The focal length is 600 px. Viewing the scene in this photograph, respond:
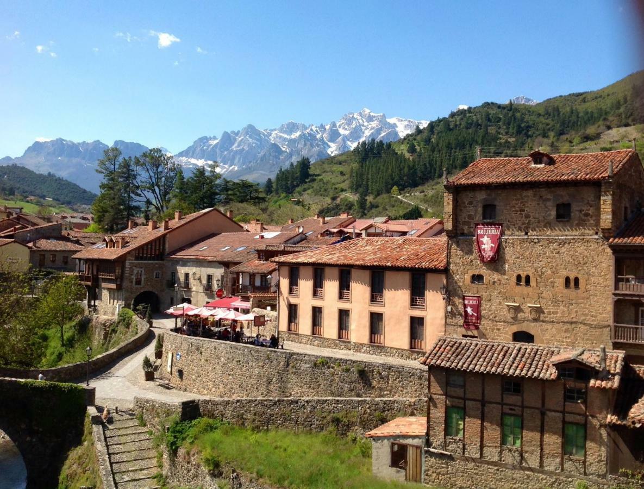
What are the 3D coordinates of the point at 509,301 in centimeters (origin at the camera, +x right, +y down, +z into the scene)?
(790, 239, 2545)

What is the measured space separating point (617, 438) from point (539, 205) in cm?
1057

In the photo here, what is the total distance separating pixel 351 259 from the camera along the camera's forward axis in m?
30.1

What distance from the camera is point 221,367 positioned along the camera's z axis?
28297mm

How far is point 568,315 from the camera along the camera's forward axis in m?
24.1

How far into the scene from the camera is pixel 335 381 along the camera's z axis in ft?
80.4

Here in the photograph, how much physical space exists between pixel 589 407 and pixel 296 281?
17.5m

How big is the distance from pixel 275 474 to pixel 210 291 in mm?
26401

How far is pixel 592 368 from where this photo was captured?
1705 cm

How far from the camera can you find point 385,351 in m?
28.3

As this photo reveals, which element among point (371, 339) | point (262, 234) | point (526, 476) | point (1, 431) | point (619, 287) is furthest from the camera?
point (262, 234)

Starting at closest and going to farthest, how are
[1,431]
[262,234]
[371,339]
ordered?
[371,339], [1,431], [262,234]

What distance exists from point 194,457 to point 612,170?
19537mm

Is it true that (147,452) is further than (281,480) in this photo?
Yes

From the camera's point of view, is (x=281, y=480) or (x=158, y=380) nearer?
(x=281, y=480)

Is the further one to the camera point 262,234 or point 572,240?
point 262,234

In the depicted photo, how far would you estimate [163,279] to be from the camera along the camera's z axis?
50.1 metres

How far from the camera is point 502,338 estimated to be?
25469 millimetres

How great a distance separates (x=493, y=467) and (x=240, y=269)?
957 inches

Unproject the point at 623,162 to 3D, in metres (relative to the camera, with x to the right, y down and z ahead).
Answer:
(12.09, -3.30, 24.20)

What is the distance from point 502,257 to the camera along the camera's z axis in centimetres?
2559

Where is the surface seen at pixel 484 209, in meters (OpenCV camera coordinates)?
(7.03, -1.49, 26.12)

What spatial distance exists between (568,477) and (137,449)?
17325 millimetres
